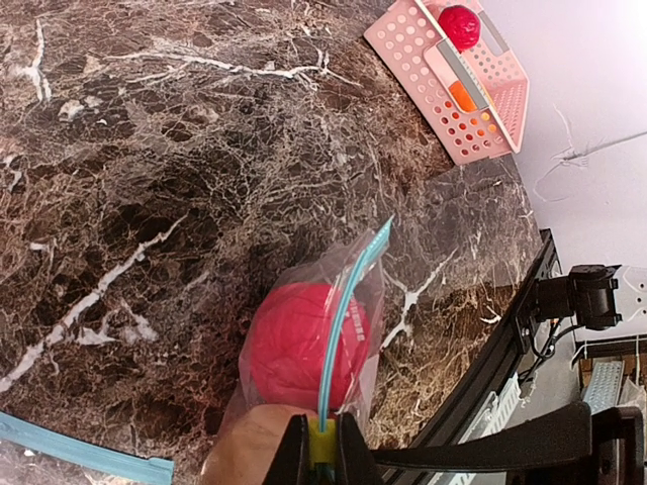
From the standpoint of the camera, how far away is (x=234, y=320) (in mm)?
197

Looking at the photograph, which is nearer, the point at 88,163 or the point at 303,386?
the point at 303,386

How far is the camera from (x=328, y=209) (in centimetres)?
25.5

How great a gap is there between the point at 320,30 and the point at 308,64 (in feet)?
0.188

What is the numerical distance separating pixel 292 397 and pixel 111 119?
18.1 centimetres

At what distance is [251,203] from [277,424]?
14.1cm

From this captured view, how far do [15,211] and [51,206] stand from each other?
0.021 meters

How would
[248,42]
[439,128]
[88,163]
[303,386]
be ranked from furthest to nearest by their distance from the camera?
[439,128], [248,42], [88,163], [303,386]

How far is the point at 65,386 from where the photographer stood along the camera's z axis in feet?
0.437

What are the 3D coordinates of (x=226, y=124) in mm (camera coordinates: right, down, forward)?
(-59, -80, 219)

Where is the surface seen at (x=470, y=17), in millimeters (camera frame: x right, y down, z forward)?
(238, -346, 415)

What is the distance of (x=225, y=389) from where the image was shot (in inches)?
7.25

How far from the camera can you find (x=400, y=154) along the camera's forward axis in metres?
0.324

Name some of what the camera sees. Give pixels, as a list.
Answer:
- zipper [345, 299]

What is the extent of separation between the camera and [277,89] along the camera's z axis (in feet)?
0.821

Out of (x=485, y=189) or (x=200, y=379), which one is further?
(x=485, y=189)

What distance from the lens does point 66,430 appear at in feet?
0.417

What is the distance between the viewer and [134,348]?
160mm
